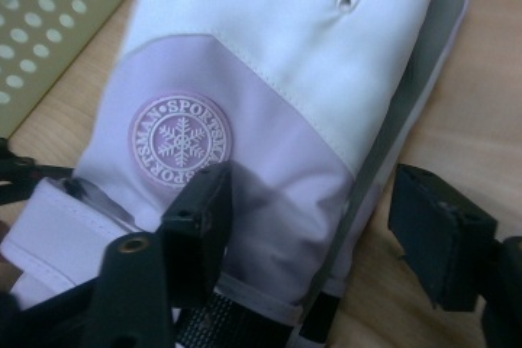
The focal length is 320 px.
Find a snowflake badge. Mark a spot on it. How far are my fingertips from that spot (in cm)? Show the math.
Where the fingertips would meet: at (305, 192), depth ≈ 11.2 cm
Snowflake badge: at (180, 139), depth ≈ 9.9 cm
Forward = object depth − fingertip depth = 9.9 − 11.2 = -1.3 cm
Right of the fingertips ≈ -4.0 cm
Down from the fingertips ≈ -1.7 cm
Total distance = √(forward² + right² + down²) = √((-1.3)² + (-4.0)² + (-1.7)²) = 4.5 cm
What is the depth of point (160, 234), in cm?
6.8
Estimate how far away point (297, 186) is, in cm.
9.3
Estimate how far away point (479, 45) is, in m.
0.137
